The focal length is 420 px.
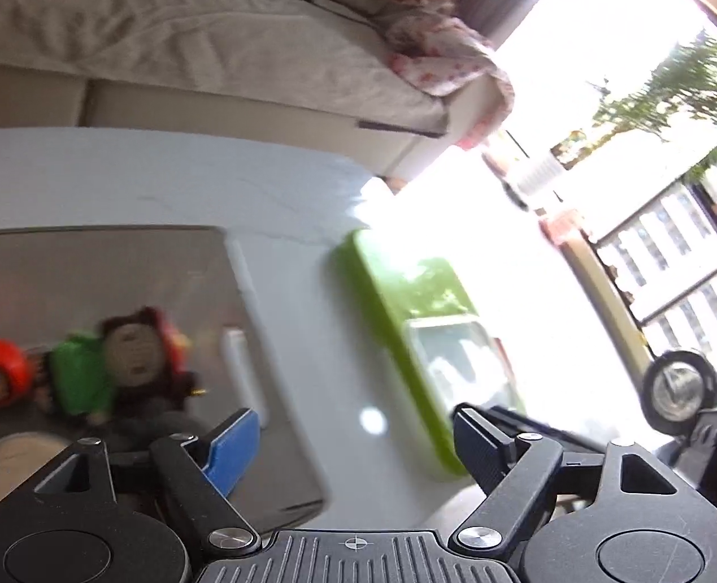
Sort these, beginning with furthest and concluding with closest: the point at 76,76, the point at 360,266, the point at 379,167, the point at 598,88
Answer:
the point at 598,88 > the point at 379,167 > the point at 76,76 > the point at 360,266

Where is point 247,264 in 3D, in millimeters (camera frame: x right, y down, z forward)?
(-132, -33, 494)

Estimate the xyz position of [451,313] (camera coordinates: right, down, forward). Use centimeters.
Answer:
(14.3, 3.3, 63.8)

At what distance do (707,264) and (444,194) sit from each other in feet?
6.373

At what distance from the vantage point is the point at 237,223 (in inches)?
20.52

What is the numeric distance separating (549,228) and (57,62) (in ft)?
9.533

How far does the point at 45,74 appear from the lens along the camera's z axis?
0.617 meters

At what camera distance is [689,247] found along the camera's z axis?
2.208 metres

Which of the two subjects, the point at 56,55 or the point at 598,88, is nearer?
the point at 56,55

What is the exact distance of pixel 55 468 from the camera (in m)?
0.073

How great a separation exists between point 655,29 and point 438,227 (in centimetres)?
198.7

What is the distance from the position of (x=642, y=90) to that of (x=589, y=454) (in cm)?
282.1

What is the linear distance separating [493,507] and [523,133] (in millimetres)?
3224

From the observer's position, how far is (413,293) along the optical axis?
605 mm

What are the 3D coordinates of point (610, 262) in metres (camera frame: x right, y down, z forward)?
(1.791, -0.224, 2.630)

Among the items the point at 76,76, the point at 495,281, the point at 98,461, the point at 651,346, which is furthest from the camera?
the point at 651,346

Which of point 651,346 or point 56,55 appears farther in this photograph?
point 651,346

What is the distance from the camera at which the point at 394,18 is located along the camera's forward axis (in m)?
1.408

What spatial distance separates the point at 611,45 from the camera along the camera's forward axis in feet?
6.187

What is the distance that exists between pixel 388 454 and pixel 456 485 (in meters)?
0.112

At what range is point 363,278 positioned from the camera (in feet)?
1.875

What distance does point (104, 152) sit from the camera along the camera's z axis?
1.472 ft

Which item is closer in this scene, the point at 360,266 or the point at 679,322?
the point at 360,266
